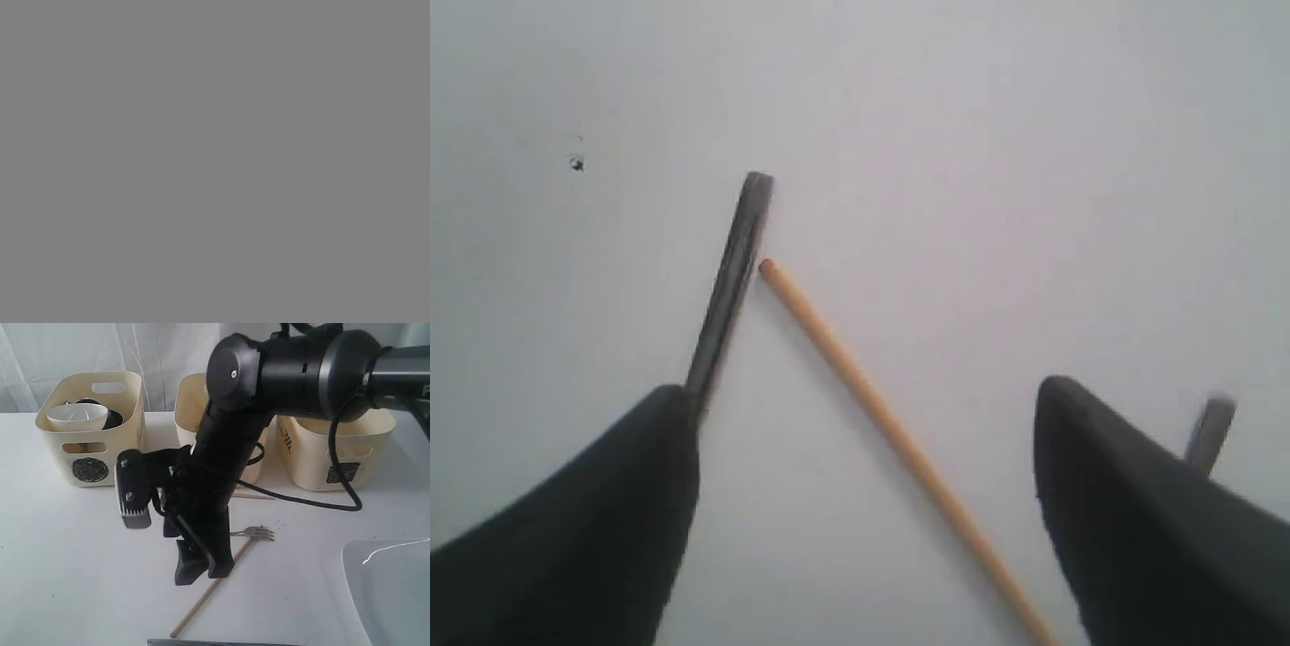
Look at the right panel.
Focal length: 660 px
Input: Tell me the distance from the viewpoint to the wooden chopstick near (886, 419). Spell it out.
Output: twenty-five centimetres
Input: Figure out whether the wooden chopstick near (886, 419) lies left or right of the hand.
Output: right
